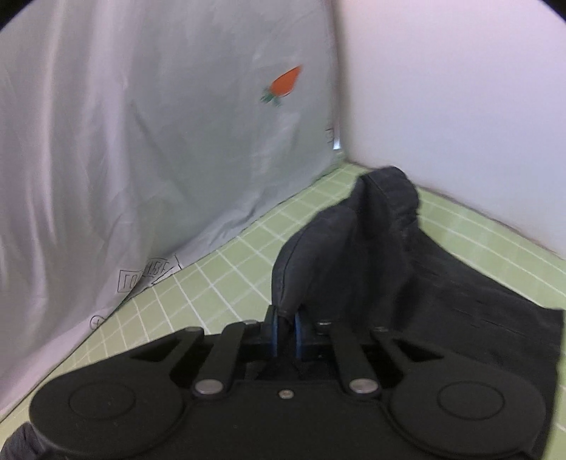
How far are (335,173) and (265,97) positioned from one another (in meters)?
0.202

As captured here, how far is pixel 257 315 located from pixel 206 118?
0.239m

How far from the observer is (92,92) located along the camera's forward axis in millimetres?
181

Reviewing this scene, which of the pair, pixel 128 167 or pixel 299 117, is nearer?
pixel 128 167

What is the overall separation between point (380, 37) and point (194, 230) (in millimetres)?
392

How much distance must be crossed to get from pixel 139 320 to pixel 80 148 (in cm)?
24.0

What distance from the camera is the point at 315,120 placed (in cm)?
38.1

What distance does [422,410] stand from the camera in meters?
0.042

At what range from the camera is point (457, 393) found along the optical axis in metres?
0.044

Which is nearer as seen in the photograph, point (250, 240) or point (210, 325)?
point (210, 325)

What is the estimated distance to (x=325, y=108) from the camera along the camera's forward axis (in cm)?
38.0

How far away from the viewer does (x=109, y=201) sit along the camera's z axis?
0.257 metres

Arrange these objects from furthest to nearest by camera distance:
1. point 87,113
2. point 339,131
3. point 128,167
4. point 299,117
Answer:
1. point 339,131
2. point 299,117
3. point 128,167
4. point 87,113

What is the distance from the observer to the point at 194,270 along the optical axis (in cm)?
36.1

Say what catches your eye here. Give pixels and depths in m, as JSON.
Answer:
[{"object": "backdrop sheet", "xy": [152, 269], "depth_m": 0.355}]

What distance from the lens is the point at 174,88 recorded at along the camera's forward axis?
23.3 centimetres

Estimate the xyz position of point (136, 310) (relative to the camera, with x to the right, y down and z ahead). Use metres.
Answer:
(-0.224, 0.097, 0.330)

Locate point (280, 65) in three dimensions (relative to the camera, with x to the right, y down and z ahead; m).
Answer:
(-0.011, -0.236, 0.288)
